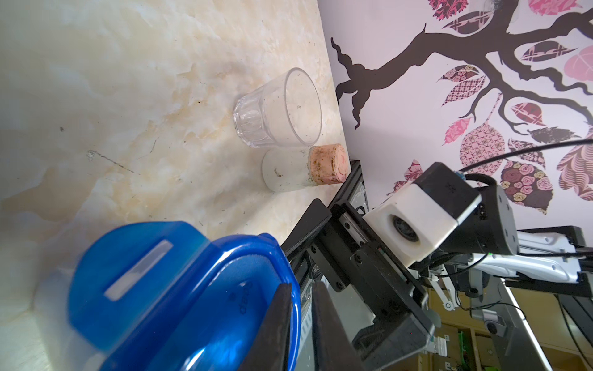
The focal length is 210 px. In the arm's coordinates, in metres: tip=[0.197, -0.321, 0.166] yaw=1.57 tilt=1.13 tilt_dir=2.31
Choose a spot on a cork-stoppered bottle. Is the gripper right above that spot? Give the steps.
Cork-stoppered bottle: at (289, 173)
Spot straight below the gripper: (146, 260)
Gap right in the picture: about 0.139 m
Gap up in the picture: about 0.089 m
Picture right, in the arm's axes = (cos(yaw), sin(yaw)) = (cos(1.57), sin(1.57)) = (0.001, 1.000)
Picture up, in the arm's axes = (-sin(yaw), cos(yaw)) = (-1.000, 0.001)
Move = gap right * picture right + gap up * picture up = 0.139 * (0.001, 1.000) + 0.089 * (-1.000, 0.001) = (-0.089, 0.139) m
New position = tip + move = (0.197, -0.321) + (-0.089, 0.139) = (0.108, -0.182) m
Length of the move = sqrt((-0.089)^2 + 0.139^2) = 0.165 m
Lined up (within 0.02 m)? 0.165 >= 0.02, so no
